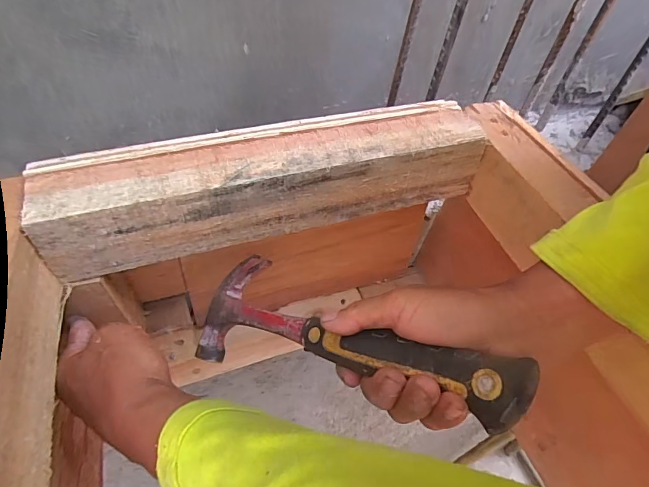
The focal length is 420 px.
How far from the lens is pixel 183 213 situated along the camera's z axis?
1.010ft

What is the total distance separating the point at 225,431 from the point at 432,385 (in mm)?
114

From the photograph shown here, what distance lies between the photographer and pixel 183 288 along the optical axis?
1.475 ft

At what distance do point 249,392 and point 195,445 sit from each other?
0.586 m

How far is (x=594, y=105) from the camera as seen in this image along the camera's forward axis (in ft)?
2.455

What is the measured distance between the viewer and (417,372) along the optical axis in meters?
0.249

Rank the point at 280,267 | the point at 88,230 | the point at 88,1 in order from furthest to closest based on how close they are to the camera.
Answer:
the point at 280,267, the point at 88,1, the point at 88,230

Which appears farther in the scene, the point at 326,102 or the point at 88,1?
the point at 326,102

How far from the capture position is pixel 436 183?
39.0 centimetres

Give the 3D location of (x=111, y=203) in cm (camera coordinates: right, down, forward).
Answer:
(-14.3, -2.7, 28.3)

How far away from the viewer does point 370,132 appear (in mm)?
359

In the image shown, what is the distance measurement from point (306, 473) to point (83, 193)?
0.780 feet

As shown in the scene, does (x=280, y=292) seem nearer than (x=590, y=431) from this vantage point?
No

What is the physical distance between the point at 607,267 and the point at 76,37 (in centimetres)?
44.5

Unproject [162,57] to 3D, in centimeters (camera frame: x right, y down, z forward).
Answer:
(-15.9, -18.2, 41.3)

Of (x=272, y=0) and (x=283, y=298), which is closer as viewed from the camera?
(x=272, y=0)

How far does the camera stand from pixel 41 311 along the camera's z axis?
272mm

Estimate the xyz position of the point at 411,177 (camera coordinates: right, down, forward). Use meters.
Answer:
(0.076, -0.058, 0.370)

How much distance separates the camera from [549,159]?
0.362 metres

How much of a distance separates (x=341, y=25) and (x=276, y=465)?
448mm

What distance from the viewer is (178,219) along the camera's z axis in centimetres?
31.0

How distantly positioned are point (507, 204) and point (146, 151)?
0.987 feet

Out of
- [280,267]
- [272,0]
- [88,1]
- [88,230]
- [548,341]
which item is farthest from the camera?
[280,267]
